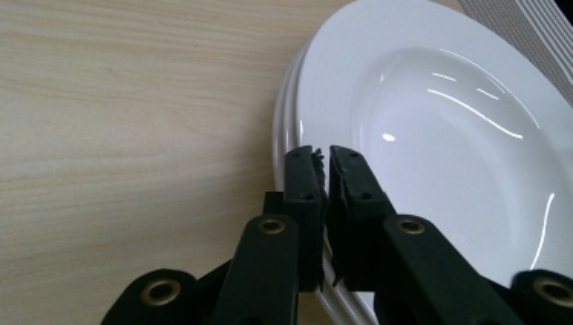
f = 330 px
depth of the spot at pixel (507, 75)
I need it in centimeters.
~21.3 cm
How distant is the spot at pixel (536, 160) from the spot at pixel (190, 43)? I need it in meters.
~0.222 m
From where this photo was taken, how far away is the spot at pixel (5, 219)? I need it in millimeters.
~117 mm
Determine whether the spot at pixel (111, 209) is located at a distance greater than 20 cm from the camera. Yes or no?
No
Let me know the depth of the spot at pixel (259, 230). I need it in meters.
~0.070 m
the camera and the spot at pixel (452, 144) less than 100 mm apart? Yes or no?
No
